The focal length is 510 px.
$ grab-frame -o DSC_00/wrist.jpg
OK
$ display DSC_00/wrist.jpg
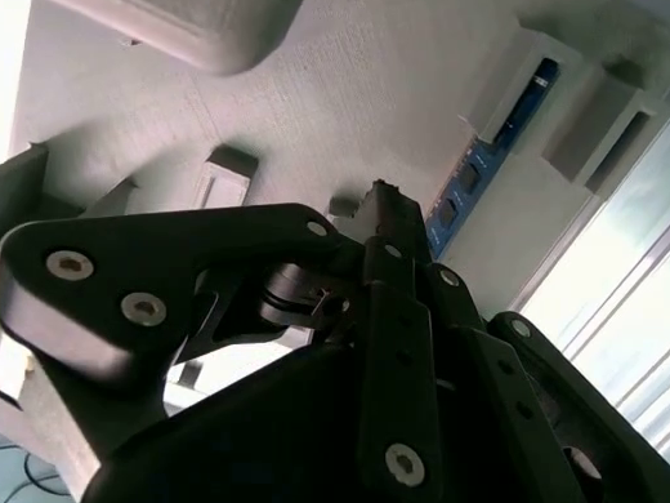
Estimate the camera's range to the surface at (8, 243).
0.075 meters.
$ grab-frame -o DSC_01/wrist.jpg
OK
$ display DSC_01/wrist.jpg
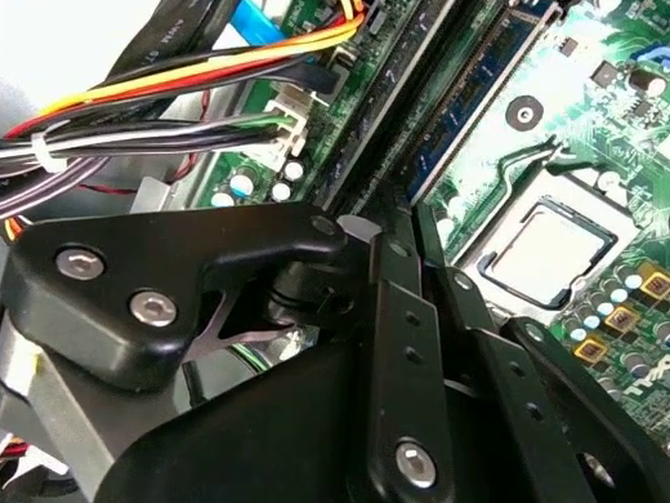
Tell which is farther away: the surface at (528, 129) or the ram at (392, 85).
The surface at (528, 129).
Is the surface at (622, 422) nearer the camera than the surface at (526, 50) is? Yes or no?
Yes.
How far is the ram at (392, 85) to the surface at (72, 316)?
0.101 meters.
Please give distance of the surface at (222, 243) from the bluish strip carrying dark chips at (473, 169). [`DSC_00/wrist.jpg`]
0.102 meters.
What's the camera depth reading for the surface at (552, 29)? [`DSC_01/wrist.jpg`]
0.149 meters.
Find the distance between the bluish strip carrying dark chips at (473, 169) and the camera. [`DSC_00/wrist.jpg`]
0.171 meters.
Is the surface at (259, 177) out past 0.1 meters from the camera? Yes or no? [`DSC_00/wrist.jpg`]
Yes.
